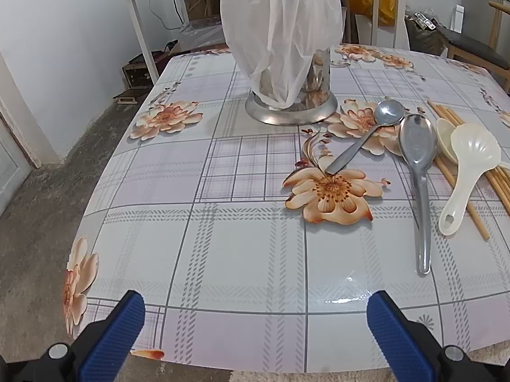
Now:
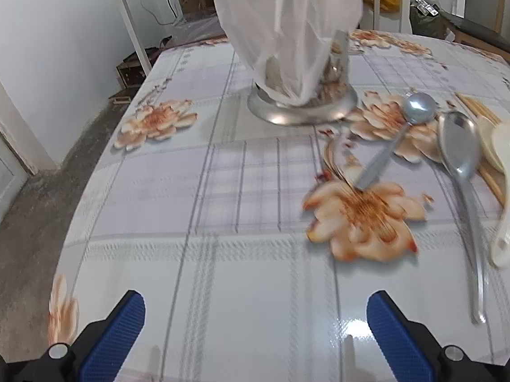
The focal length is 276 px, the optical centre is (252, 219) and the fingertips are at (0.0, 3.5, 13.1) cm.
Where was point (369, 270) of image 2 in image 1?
[331, 229]
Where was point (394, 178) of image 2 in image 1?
[359, 166]
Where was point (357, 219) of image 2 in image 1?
[325, 194]
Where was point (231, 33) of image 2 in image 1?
[235, 49]
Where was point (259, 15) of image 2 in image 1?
[257, 36]
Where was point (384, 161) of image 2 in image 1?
[352, 154]
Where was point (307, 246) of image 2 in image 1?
[284, 211]
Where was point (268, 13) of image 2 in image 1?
[263, 35]
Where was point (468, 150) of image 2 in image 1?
[426, 145]
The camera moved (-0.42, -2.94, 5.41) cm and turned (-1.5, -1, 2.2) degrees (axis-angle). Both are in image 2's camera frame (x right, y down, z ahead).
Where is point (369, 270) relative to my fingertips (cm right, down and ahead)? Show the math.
In image 1: (331, 229)
Lens distortion: too large to triangulate
Depth ≈ 15.1 cm
Right of the camera ≈ 6.9 cm
Down from the camera ≈ 3.0 cm
From the fingertips = (right, down, depth) - fingertips = (6.9, 3.0, 15.1) - (0.0, 3.5, 13.1) = (6.9, -0.5, 2.0) cm
Is that point where the fingertips would close? no
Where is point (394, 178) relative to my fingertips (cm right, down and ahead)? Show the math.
In image 1: (359, 166)
Lens distortion: too large to triangulate
Depth ≈ 18.9 cm
Right of the camera ≈ 10.8 cm
Down from the camera ≈ -3.2 cm
From the fingertips = (right, down, depth) - fingertips = (10.8, -3.2, 18.9) - (0.0, 3.5, 13.1) = (10.8, -6.7, 5.8) cm
Is that point where the fingertips would close? no
